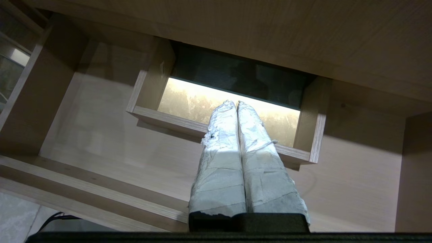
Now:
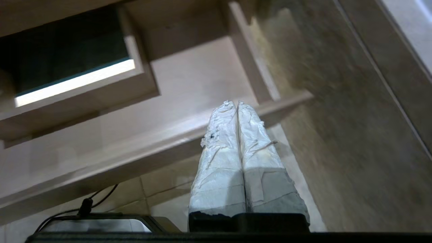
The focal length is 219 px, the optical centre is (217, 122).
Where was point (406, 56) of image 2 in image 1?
out of view
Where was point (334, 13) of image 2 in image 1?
out of view
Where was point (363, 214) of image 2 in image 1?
out of view
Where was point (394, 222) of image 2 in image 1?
out of view
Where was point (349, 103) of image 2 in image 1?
out of view
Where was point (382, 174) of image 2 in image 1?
out of view
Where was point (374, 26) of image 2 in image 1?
out of view
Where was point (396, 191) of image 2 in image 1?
out of view
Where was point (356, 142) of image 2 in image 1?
out of view
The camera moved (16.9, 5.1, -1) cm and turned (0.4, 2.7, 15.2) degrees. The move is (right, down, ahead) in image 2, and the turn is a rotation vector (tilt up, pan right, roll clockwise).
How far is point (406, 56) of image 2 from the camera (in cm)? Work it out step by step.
In image 1: out of view, so can't triangulate
Estimated depth ≈ 28.2 cm
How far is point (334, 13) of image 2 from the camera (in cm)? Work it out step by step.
In image 1: out of view, so can't triangulate
Estimated depth ≈ 37.4 cm
